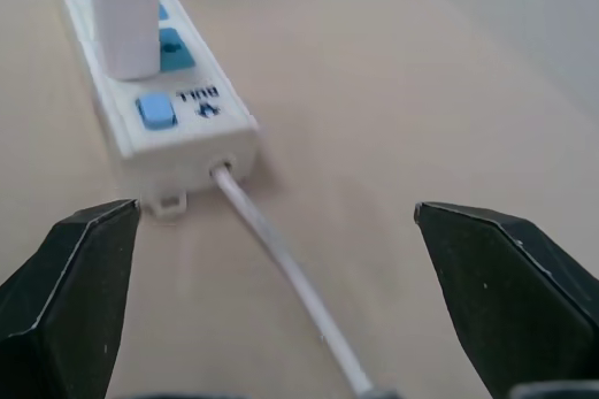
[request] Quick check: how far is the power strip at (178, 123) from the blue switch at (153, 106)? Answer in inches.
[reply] 0.5
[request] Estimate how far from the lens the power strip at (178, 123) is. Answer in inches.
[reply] 7.0
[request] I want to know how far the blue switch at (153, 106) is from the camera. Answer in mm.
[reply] 176
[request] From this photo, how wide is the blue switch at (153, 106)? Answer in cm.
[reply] 1.3
